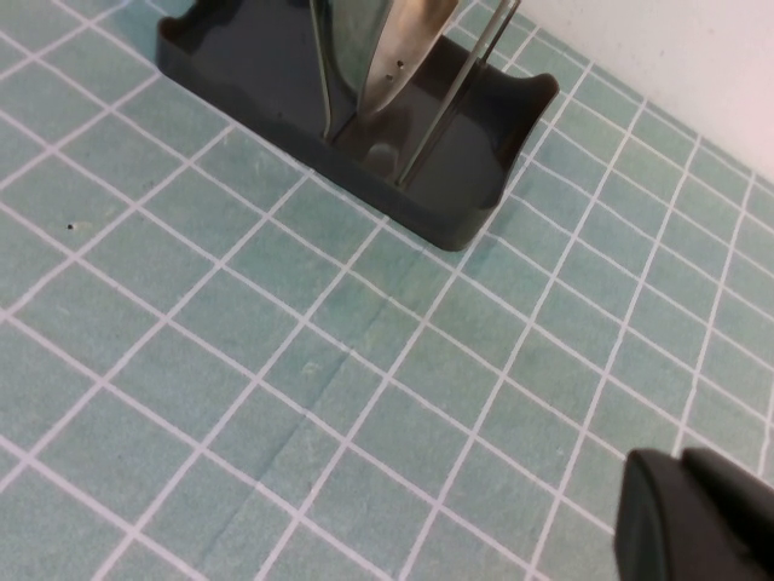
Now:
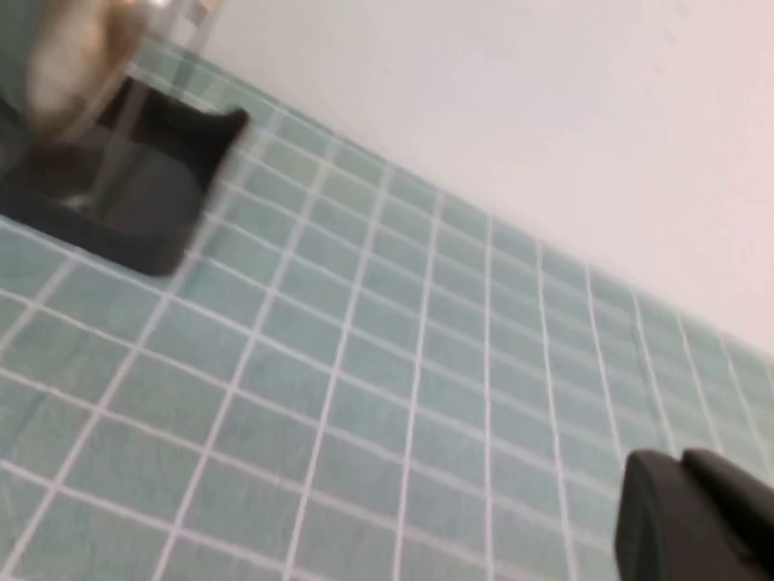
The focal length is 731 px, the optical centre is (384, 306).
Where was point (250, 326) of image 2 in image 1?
[528, 313]
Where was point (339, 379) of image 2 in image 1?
[608, 383]
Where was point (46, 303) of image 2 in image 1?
[354, 268]
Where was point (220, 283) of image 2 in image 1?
[505, 264]
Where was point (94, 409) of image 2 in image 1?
[384, 376]
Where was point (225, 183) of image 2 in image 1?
[523, 155]
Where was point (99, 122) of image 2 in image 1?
[411, 82]
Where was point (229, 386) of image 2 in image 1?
[501, 373]
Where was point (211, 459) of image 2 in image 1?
[476, 443]
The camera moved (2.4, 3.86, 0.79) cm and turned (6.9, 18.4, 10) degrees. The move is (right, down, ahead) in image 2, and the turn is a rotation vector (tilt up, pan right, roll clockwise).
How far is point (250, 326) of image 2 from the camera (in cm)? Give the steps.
Same point in image 1: (528, 313)
Lens distortion: small
With the camera's turn undone = (528, 313) rotated by (-6.9, -18.4, -10) degrees = (299, 397)
Disparity in y = 397 - 326 = 71 px
Pixels from centre = 397 - 306 = 91 px
Depth = (focal length · move down - pixels from centre · move ahead) / disparity = (731 · 3.86 - 91 · 0.79) / 71 = (2821.66 - 71.89) / 71 = 2749.77 / 71 = 38.7 cm
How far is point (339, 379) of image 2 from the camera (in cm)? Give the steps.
Same point in image 1: (608, 383)
Lens distortion: small
With the camera's turn undone = (608, 383) rotated by (-6.9, -18.4, -10) degrees = (386, 449)
Disparity in y = 449 - 379 = 70 px
Pixels from centre = 449 - 306 = 143 px
Depth = (focal length · move down - pixels from centre · move ahead) / disparity = (731 · 3.86 - 143 · 0.79) / 70 = (2821.66 - 112.97) / 70 = 2708.69 / 70 = 38.7 cm
